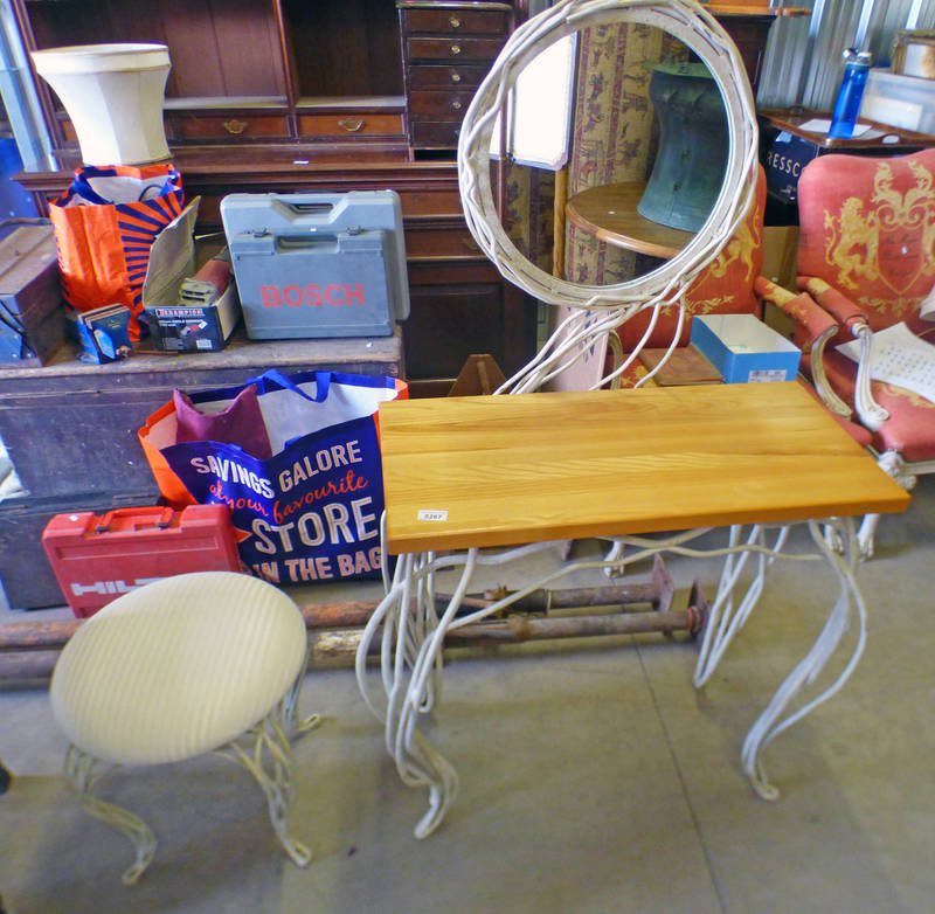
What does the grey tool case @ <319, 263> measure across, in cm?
Around 36.7 cm, I'd say.
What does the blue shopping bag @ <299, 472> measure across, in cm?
Around 48.7 cm, I'd say.
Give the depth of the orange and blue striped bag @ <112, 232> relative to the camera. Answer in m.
I'd estimate 2.027 m.
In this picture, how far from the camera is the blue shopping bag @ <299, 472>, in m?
Close to 1.975 m.
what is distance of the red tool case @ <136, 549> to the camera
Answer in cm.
197.3 cm or so.
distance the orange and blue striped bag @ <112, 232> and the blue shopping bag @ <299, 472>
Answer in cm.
Roughly 61.7 cm.
